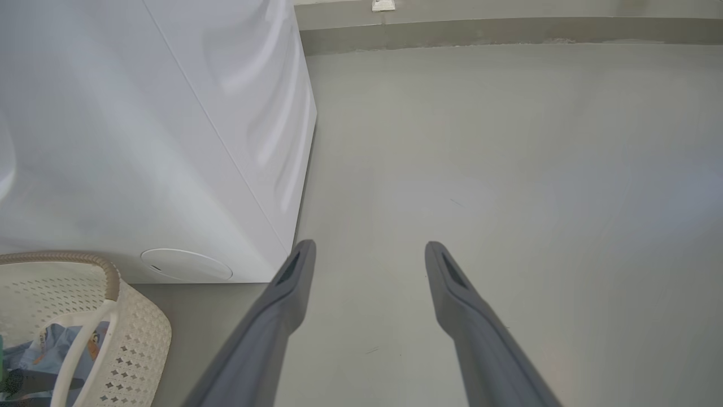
Euclidean distance the spot at pixel [323, 146] to the spot at pixel [563, 205] (centimetres): 42.5
which nearer the spot at pixel [323, 146] or the spot at pixel [414, 276]: spot at pixel [414, 276]
the spot at pixel [343, 31]/the spot at pixel [264, 193] farther from lens: spot at pixel [343, 31]
estimated 3D distance, the spot at pixel [658, 47] to the spot at pixel [390, 57] (centimetres): 72.0
3D distance between the spot at pixel [343, 31] and the spot at pixel [264, 193] (centimetres): 61.3
lens-to-spot at pixel [390, 57] distance (centimetres): 76.9
the spot at pixel [563, 205] camera range (centimetres): 41.5
